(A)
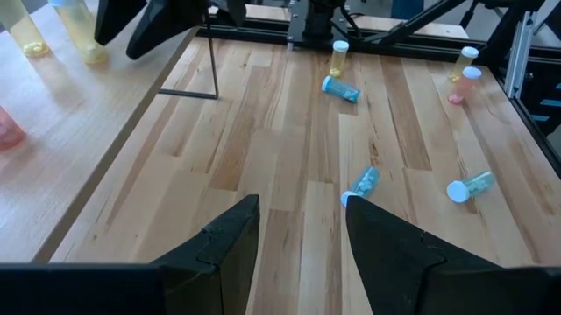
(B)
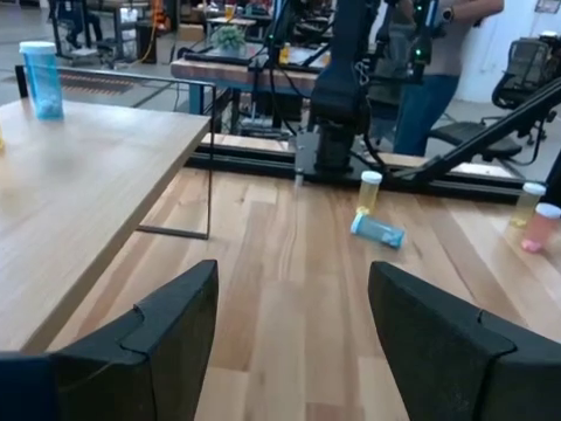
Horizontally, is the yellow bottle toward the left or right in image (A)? left
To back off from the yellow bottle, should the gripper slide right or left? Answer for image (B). left
